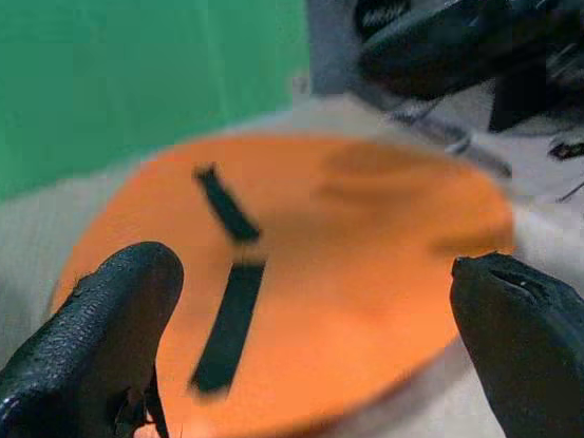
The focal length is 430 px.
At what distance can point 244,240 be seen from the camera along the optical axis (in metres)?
0.245

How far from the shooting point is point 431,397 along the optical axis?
0.163 metres

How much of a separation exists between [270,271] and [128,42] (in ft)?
0.658

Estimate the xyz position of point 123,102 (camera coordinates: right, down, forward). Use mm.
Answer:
(-126, -87, 318)

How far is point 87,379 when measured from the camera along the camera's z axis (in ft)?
0.196

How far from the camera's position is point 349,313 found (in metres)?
0.191

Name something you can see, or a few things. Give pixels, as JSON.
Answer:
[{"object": "plate", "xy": [361, 241]}]

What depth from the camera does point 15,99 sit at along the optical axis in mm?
284

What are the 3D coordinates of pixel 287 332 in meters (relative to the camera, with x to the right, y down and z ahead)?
(-0.002, 0.050, 0.188)

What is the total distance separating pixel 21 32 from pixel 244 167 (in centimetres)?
16.5

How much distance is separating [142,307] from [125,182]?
0.263 meters

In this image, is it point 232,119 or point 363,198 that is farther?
point 232,119

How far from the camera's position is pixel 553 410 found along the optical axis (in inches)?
2.63

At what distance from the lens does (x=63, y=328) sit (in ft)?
0.208

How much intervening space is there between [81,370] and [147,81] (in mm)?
299

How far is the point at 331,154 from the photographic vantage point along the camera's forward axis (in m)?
0.292

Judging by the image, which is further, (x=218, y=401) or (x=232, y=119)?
(x=232, y=119)

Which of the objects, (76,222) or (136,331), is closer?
(136,331)
